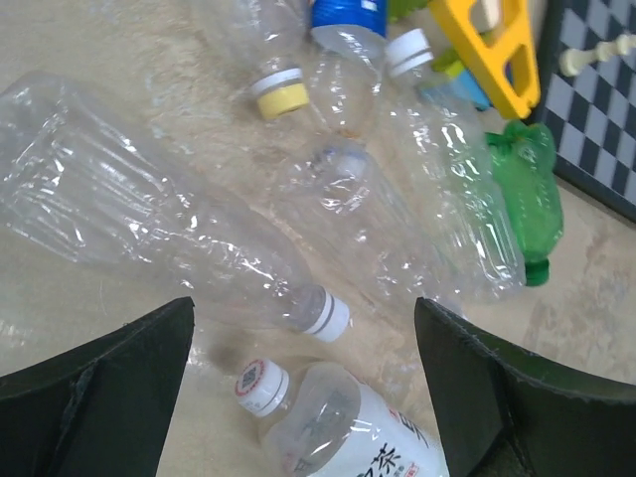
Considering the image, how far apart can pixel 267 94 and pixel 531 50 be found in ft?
0.756

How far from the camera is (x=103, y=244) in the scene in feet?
0.717

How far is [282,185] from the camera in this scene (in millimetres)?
225

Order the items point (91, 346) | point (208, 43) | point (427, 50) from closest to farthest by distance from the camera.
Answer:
point (91, 346) → point (208, 43) → point (427, 50)

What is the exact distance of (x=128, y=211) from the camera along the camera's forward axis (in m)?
0.223

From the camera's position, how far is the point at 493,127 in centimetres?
36.8

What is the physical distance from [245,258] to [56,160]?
0.391 feet

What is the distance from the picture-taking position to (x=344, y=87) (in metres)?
0.265

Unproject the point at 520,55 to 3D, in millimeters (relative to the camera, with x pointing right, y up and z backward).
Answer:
(159, 152, -312)

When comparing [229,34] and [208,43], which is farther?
[208,43]

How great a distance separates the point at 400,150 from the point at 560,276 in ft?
0.908

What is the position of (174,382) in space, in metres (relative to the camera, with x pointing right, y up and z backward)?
(-0.050, -0.047, -0.128)

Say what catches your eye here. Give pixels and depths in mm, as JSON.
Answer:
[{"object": "yellow cap", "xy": [279, 94], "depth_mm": 218}, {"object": "red-ringed white cap", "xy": [261, 386], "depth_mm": 215}]

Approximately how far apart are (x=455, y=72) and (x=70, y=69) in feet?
0.828

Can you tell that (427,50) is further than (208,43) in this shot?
Yes

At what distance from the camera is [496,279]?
0.984 ft

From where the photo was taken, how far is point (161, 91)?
0.748ft

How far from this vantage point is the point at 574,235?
1.461ft
